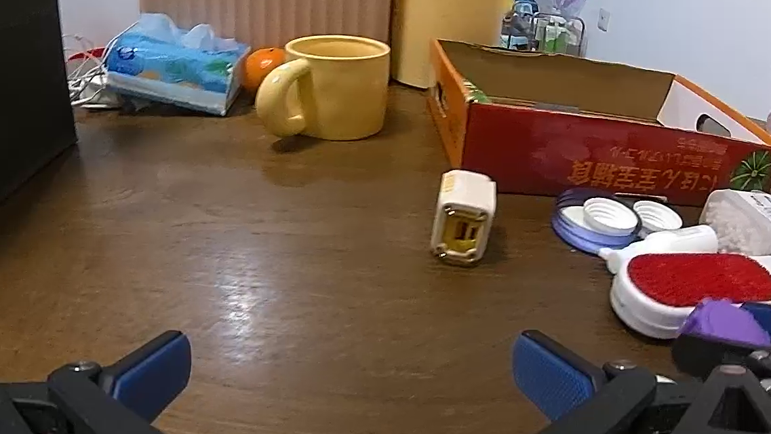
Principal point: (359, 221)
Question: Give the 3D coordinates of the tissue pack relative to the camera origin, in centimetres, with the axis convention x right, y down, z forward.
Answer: (-17.3, -13.7, 46.1)

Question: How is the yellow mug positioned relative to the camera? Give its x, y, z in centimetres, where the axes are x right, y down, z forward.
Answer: (-1.8, -10.4, 42.0)

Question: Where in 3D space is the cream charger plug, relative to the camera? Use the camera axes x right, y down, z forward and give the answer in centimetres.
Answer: (6.3, 0.5, 28.9)

